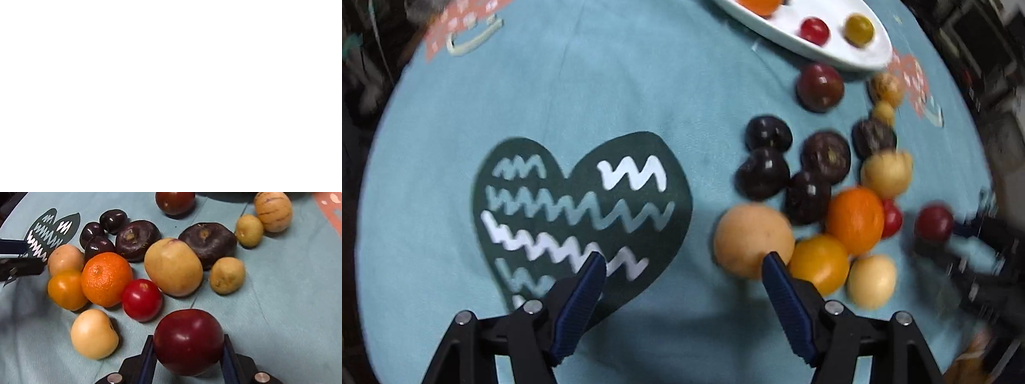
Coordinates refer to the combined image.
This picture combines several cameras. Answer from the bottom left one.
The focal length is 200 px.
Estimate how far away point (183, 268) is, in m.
0.133
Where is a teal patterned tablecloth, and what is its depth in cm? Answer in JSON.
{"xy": [305, 286], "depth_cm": 14.7}
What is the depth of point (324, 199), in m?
0.180
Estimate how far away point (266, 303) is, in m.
0.147
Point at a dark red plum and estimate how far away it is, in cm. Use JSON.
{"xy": [189, 341], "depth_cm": 9.4}
